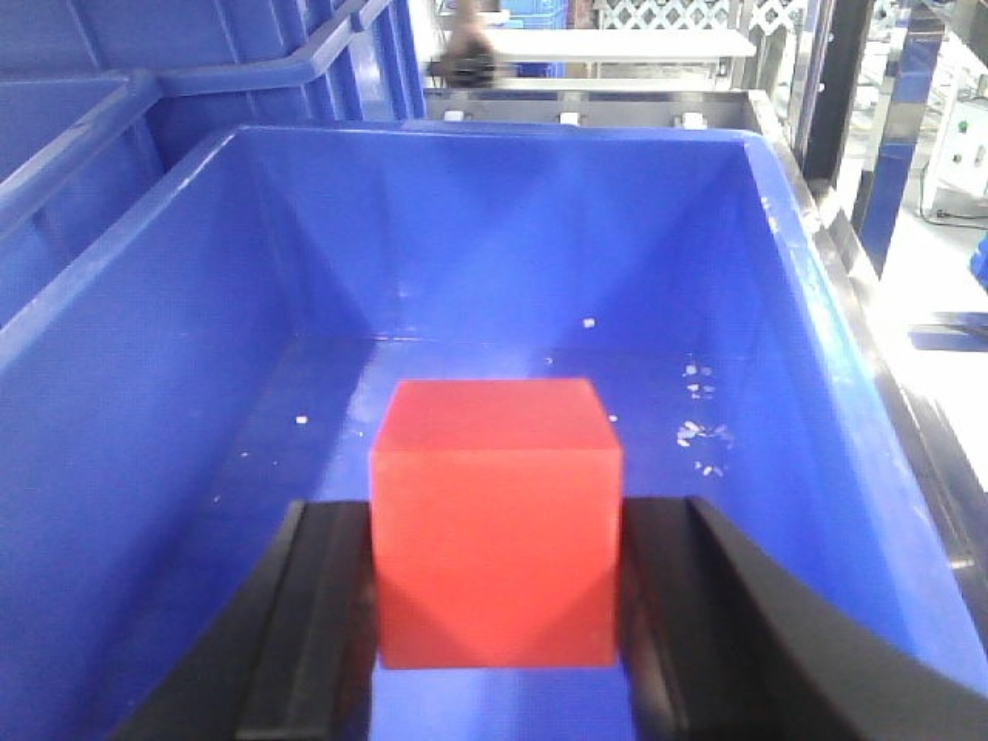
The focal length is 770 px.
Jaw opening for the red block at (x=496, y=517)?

around 3.4 cm

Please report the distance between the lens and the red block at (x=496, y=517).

around 10.5 cm

